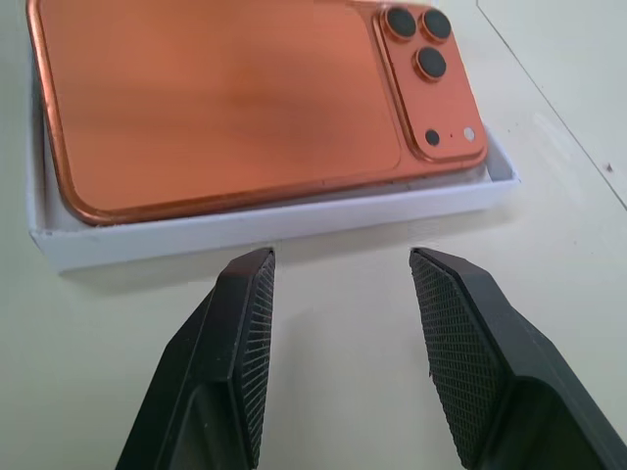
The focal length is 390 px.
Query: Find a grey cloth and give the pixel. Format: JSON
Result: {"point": null}
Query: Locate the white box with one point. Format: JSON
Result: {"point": [273, 226]}
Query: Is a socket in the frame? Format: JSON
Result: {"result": false}
